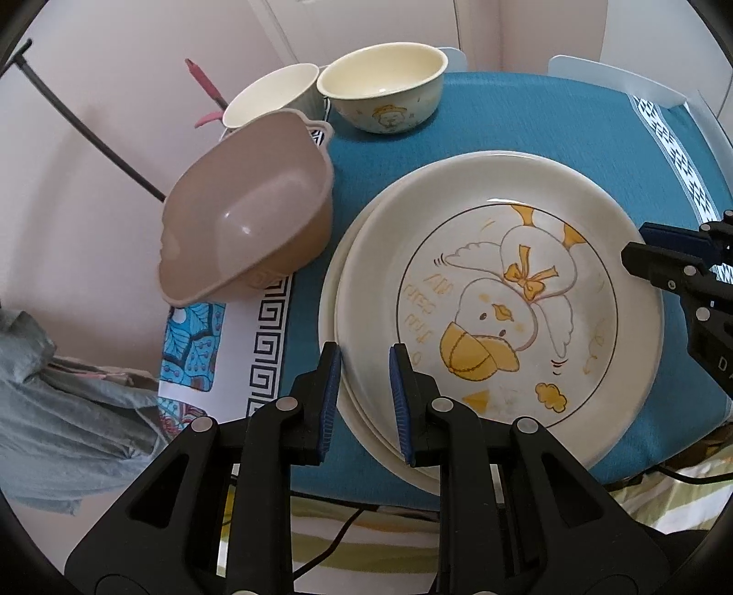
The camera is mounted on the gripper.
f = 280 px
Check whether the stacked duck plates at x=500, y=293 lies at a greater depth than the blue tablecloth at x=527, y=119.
no
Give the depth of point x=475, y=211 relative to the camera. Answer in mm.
Close to 155 millimeters.
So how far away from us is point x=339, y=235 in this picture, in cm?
Approximately 19.0 centimeters.
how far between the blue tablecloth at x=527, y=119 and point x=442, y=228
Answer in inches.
About 6.0 inches.
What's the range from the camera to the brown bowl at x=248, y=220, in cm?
Depth: 22.1 centimeters.
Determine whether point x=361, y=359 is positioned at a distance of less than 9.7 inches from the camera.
yes
